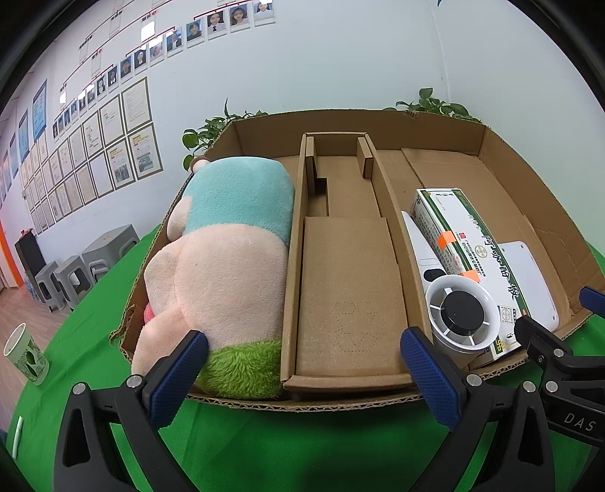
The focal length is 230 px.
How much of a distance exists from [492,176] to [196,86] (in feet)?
4.59

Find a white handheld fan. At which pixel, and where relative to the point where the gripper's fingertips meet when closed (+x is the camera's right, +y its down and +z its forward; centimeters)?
(459, 312), offset (9.6, -0.4, -1.4)

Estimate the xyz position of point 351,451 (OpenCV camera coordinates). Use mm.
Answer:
(34, 131, 120)

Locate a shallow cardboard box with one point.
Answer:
(529, 212)

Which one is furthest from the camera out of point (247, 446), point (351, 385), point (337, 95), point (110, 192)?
point (110, 192)

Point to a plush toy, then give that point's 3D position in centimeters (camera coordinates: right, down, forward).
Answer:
(223, 261), at (-4.2, -0.1, 12.0)

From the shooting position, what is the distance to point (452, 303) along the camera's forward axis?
0.12 meters

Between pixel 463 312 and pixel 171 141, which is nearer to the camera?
pixel 463 312

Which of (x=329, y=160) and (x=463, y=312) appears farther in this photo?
(x=329, y=160)

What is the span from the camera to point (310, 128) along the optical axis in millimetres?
314

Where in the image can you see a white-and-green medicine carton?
(477, 246)

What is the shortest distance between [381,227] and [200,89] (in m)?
1.35

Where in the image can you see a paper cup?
(27, 354)

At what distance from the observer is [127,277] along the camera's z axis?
0.35 m

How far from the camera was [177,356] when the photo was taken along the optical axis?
0.08 meters

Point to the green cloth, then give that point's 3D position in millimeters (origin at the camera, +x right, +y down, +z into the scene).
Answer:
(287, 443), at (-11, 130, 131)

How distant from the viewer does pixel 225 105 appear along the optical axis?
0.99 m

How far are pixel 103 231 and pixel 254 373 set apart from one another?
2.21 metres

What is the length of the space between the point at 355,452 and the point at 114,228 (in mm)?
2116

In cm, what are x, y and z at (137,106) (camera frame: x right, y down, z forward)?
(-107.0, -101.3, 95.9)

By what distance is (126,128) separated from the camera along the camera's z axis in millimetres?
1037

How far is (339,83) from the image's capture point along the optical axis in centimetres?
89.1

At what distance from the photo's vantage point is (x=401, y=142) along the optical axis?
329 millimetres
